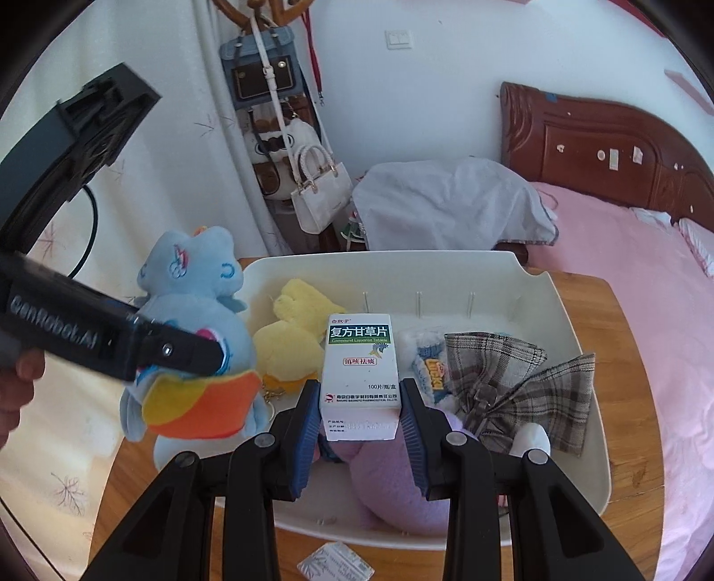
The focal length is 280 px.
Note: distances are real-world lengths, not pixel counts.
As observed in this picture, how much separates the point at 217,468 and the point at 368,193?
0.69 m

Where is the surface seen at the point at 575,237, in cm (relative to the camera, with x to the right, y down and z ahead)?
(53.7, -19.7, 51.5)

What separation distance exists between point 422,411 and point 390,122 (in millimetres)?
964

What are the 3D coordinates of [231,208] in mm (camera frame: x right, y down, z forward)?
(-245, -204, 458)

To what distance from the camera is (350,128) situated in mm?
796

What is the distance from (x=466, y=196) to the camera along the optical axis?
0.60 meters

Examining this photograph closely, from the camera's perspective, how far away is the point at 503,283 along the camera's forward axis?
24.6cm

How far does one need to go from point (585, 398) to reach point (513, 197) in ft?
1.93

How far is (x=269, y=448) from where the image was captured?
0.235ft

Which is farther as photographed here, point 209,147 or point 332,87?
point 332,87

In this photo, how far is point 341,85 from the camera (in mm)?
681

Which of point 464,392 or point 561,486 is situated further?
point 464,392

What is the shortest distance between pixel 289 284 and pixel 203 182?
30.9 cm

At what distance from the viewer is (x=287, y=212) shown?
0.76m

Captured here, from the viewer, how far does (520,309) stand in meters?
0.25

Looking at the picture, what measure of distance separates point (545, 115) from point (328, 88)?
2.362 ft

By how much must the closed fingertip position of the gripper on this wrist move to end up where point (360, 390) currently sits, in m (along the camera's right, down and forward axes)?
(-0.001, -0.006, -0.019)

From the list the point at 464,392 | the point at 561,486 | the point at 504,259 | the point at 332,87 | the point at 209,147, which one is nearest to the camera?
the point at 561,486

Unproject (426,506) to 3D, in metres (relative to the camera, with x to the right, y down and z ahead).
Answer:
(0.033, 0.095, 0.112)

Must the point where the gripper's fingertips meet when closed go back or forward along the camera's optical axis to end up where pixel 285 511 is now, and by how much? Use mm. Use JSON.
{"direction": "forward", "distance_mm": 46}

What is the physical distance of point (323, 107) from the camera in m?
0.74

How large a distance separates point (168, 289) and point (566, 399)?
0.787ft

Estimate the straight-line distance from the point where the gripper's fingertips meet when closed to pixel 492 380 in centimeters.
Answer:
8.3

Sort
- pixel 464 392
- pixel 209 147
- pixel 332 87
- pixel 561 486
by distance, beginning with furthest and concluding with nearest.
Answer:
pixel 332 87, pixel 209 147, pixel 464 392, pixel 561 486

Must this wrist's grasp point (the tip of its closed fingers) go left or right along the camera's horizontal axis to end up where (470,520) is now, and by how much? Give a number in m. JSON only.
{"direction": "right", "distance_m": 0.023}

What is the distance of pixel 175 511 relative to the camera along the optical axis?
0.04 meters
